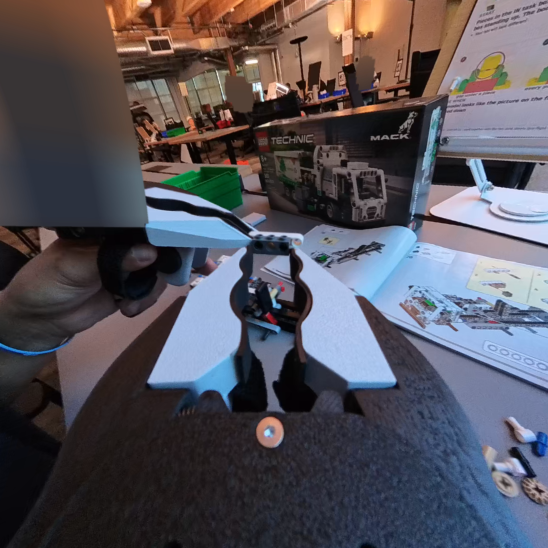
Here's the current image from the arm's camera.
Q1. Distance of the green bin at x=213, y=186 from the lens?
A1. The depth is 60.8 centimeters.

Q2. At what distance from the camera does the partly built model at x=267, y=305 appear?
A2. Roughly 26.9 centimeters from the viewpoint.

Q3. What's the distance from my viewpoint to the dark grey brick at x=270, y=246?
A3. Maybe 14.6 centimeters.

Q4. Let me know the depth of the surface at x=494, y=233.
A4. Close to 35.6 centimeters.

Q5. Estimate depth: the surface at x=352, y=306.
A5. Maybe 8.9 centimeters.

Q6. Quick one: depth of the surface at x=277, y=85?
A6. 473.3 centimeters.

Q7. is the surface at x=312, y=305 more distant from the lens than the surface at x=501, y=165
Return a boolean.
A7. False

